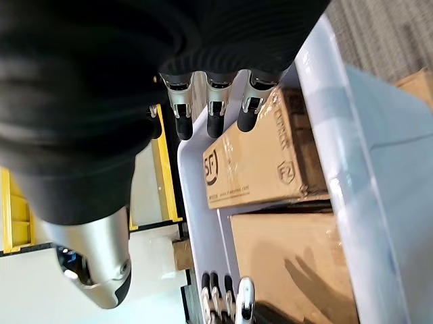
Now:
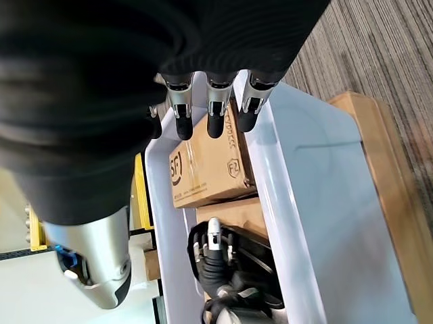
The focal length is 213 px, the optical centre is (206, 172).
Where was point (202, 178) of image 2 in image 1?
[243, 180]
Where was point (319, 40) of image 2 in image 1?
[375, 11]
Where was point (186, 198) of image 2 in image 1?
[223, 200]
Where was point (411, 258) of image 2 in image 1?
out of view
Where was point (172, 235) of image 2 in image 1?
[207, 236]
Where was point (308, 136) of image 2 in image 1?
[385, 132]
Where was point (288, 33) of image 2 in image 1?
on the gripper
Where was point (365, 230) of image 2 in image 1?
out of view
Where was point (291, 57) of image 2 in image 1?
on the gripper
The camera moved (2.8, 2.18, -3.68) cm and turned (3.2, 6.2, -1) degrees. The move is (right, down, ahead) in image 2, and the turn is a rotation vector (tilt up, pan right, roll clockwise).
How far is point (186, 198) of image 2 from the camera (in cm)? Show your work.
Same point in image 1: (223, 200)
Lens distortion: small
Without the rotation = (223, 200) rotated by (-3.2, -6.2, 1) degrees = (199, 212)
Parallax in y = 212 − 198 = 14 px
Pixels from centre = 212 − 172 = 40 px
Depth = (focal length × move down − pixels from centre × move ahead) / parallax = (213 × 2.18 − 40 × (-3.68)) / 14 = (464.34 − (-147.2)) / 14 = 611.54 / 14 = 43.7 cm
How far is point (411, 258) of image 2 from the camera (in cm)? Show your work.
Same point in image 1: out of view, so can't triangulate
Estimated depth ≈ 37.0 cm
